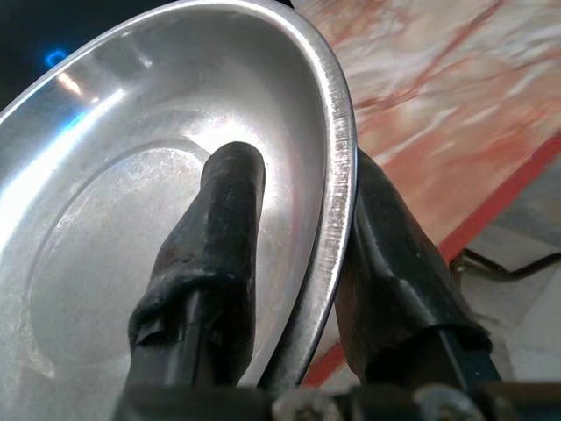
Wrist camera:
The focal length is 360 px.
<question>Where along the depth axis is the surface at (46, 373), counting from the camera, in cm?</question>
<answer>It's 12.5 cm away.</answer>
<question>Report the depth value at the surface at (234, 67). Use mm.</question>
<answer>That's 140 mm.</answer>
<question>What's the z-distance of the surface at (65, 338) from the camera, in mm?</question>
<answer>About 129 mm from the camera.</answer>
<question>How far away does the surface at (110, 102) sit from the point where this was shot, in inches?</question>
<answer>About 7.1 in from the camera.</answer>
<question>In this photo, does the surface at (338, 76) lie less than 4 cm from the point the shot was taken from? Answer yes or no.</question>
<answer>no</answer>
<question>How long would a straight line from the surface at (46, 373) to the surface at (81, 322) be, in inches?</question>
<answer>My estimate is 0.8 in.</answer>
